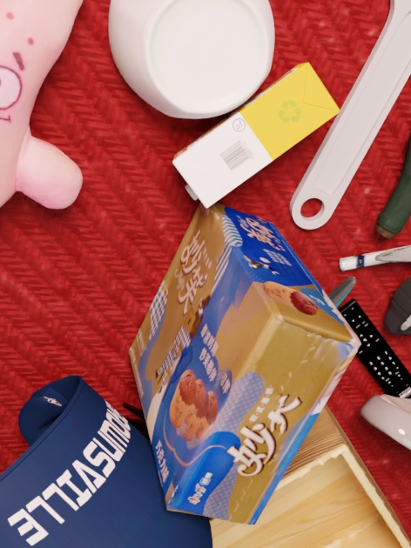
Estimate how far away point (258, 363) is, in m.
0.55
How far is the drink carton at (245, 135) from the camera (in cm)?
58.1
